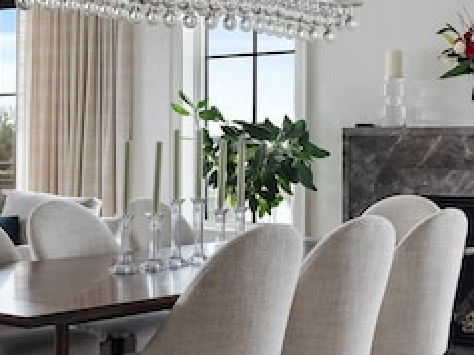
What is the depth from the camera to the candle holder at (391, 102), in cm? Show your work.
Edges: (393, 77), (393, 126)
Actual size across the view ≈ 28.3 cm
Apparent size = 126 - 77 = 49 px
Focal length ≈ 1110 px
Distance = focal length × actual size / apparent size = 1110 × 28.3 / 49 = 641.1 cm
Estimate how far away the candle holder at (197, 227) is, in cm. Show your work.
Edges: (198, 197), (198, 263)
Actual size across the view ≈ 25.4 cm
Apparent size = 263 - 197 = 66 px
Distance = focal length × actual size / apparent size = 1110 × 25.4 / 66 = 427.2 cm
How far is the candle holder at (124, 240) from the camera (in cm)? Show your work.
Edges: (124, 213), (124, 275)
Actual size across the view ≈ 22.0 cm
Apparent size = 275 - 213 = 62 px
Distance = focal length × actual size / apparent size = 1110 × 22.0 / 62 = 393.9 cm
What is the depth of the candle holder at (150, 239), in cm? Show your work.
Edges: (154, 206), (156, 272)
Actual size across the view ≈ 23.8 cm
Apparent size = √((156 - 154)² + (272 - 206)²) = 66 px
Distance = focal length × actual size / apparent size = 1110 × 23.8 / 66 = 400.3 cm
